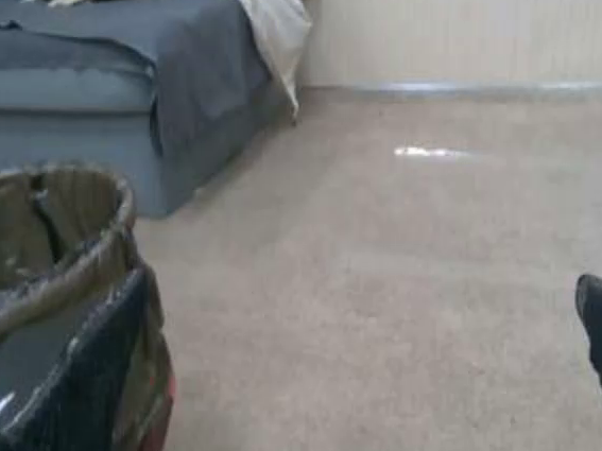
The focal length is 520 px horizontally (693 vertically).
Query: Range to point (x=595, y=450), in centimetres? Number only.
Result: 51.5
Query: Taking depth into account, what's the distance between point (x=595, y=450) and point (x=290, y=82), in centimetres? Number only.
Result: 97.3
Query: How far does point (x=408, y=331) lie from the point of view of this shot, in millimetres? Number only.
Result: 691
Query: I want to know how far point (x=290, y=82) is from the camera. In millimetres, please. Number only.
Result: 1320
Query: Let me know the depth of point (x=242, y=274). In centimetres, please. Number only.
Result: 83.0
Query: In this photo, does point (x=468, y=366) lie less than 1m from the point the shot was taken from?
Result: yes
